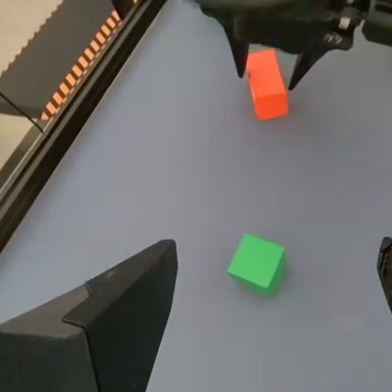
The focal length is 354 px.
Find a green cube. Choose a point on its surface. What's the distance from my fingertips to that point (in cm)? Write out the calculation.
Where the fingertips would meet: at (278, 261), depth ≈ 11.0 cm
Green cube: at (256, 261), depth ≈ 23.3 cm
Forward = object depth − fingertip depth = 23.3 − 11.0 = 12.3 cm
Right of the fingertips ≈ -0.3 cm
Down from the fingertips ≈ 2.2 cm
Total distance = √(forward² + right² + down²) = √(12.3² + (-0.3)² + 2.2²) = 12.5 cm
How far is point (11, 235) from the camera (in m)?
0.32
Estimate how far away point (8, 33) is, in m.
2.16
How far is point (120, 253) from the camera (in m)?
0.29
